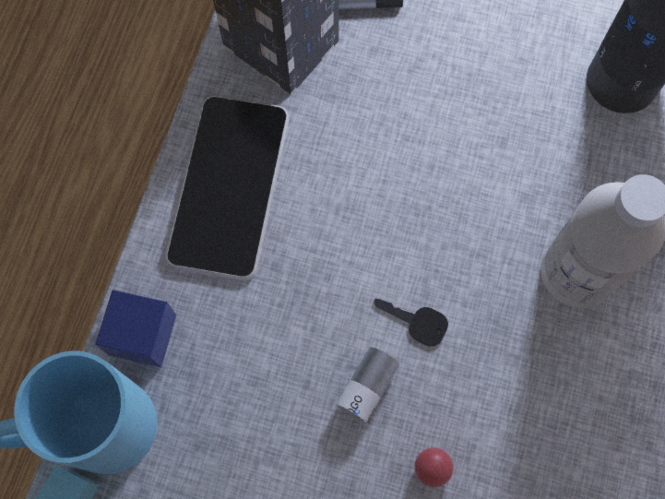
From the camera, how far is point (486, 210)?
728 millimetres

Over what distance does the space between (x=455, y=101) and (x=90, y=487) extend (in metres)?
0.415

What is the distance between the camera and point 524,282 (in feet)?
2.329

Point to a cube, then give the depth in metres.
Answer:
(136, 328), 0.657 metres

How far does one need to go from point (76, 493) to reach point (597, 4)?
1.891ft

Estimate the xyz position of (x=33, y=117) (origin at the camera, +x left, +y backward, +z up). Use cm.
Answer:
(58.0, -176.8, 25.6)

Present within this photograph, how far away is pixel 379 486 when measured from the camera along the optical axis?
664 mm

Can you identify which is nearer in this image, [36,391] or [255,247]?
[36,391]

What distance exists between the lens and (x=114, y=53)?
1810 millimetres

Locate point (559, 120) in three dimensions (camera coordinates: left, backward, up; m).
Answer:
(-0.187, -0.752, 0.106)

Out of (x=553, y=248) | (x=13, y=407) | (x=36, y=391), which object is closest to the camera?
(x=36, y=391)

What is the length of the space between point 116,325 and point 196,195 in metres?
0.128

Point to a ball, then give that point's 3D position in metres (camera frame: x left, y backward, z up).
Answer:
(433, 467), at (-0.071, -0.641, -0.153)

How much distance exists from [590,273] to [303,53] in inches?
11.07

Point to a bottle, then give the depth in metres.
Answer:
[606, 241], 0.588 metres

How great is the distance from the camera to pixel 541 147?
744mm

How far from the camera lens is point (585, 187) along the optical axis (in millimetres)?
733

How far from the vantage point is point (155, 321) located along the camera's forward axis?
65.9cm

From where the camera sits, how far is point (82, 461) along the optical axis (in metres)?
0.572

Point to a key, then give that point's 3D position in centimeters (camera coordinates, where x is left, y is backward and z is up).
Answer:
[420,322], at (-6.7, -69.7, -5.6)
